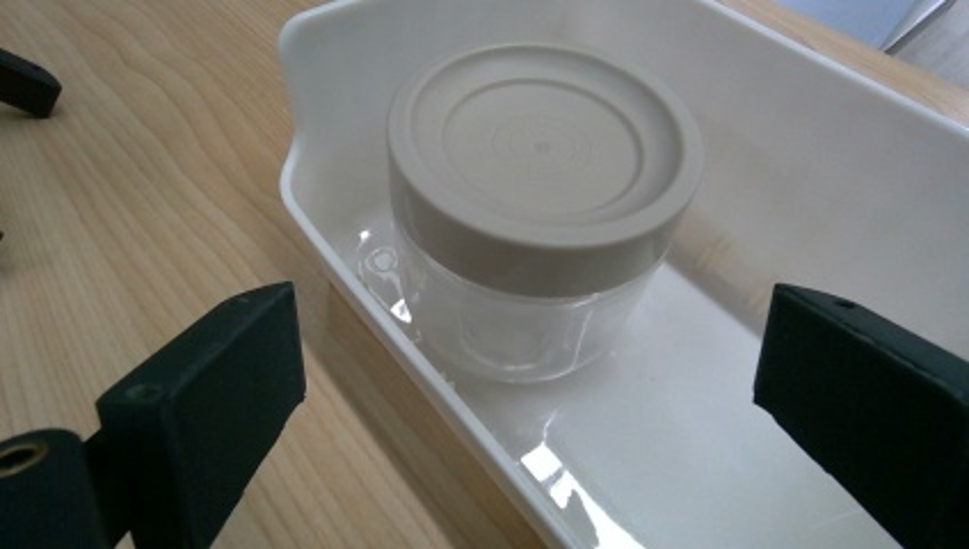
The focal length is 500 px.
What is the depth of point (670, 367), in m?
0.185
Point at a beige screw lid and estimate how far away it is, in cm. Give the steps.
Pixel: (547, 154)
Edge pixels: (391, 170), (700, 170)
Apparent span = 700 - 391 = 309 px
Real span ~ 7.2 cm
Depth = focal length * real span / apparent span = 500 * 7.2 / 309 = 11.7 cm
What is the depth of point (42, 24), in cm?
29.4
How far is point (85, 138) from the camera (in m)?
0.241
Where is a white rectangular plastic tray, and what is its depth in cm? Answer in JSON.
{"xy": [634, 451], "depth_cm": 16.6}
